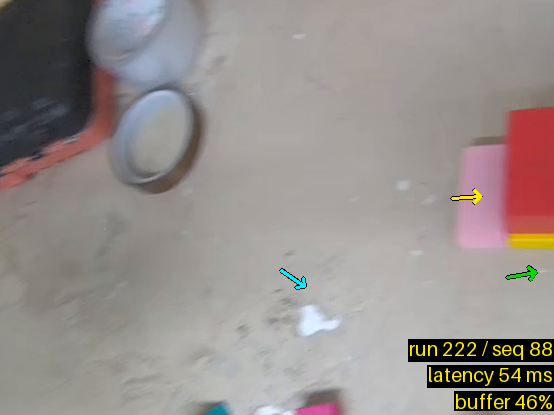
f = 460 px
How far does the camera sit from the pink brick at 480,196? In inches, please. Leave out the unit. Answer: 11.4
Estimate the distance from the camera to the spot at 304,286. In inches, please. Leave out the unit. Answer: 13.6
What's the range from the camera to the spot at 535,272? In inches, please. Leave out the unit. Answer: 10.7
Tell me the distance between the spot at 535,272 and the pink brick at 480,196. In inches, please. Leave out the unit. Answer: 2.2
